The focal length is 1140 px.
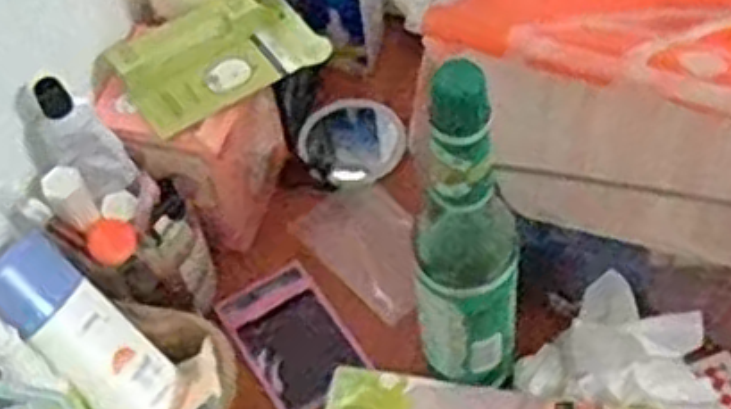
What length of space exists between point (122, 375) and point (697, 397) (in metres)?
0.28

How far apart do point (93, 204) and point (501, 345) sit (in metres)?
0.21

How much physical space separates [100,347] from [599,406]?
0.24m

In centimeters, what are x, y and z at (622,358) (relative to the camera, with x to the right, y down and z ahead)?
(12.2, 7.3, 53.3)

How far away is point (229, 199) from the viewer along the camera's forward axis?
2.001 ft

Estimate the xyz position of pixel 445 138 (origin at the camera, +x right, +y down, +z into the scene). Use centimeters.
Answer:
(3.0, -2.5, 42.8)

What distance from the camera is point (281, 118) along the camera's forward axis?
0.66 meters

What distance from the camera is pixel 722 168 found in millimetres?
491

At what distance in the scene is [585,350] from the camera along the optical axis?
54.5 centimetres

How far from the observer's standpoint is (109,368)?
53.1 cm

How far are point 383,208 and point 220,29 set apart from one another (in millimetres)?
152

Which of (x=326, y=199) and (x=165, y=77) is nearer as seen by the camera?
(x=165, y=77)

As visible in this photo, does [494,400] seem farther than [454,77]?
Yes

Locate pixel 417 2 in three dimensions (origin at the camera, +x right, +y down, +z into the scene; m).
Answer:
(0.033, -0.129, 0.722)

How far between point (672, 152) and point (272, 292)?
240mm

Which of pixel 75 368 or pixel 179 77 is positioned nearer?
pixel 75 368

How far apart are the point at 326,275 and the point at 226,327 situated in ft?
0.20

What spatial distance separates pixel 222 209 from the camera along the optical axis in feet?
2.01

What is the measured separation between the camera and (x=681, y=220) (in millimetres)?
516

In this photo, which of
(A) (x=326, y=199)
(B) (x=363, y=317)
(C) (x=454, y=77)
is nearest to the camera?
(C) (x=454, y=77)

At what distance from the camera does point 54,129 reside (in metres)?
0.54

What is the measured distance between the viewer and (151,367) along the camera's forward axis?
0.54 m

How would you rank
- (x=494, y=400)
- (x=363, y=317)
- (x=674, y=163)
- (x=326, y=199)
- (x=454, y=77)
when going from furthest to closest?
(x=326, y=199) → (x=363, y=317) → (x=494, y=400) → (x=674, y=163) → (x=454, y=77)
